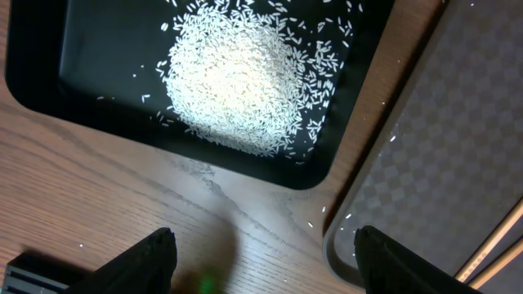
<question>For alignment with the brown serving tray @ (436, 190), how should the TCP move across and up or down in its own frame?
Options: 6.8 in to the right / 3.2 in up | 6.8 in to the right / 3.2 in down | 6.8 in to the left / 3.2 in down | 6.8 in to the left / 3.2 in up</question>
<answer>6.8 in to the right / 3.2 in down</answer>
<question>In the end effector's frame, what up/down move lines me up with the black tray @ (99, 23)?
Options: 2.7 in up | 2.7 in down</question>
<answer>2.7 in up</answer>
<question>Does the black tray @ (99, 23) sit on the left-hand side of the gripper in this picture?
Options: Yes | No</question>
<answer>Yes</answer>
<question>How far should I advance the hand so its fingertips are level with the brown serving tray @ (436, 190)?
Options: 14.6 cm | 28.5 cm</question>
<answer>14.6 cm</answer>
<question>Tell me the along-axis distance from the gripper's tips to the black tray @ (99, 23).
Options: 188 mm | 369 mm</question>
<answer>188 mm</answer>
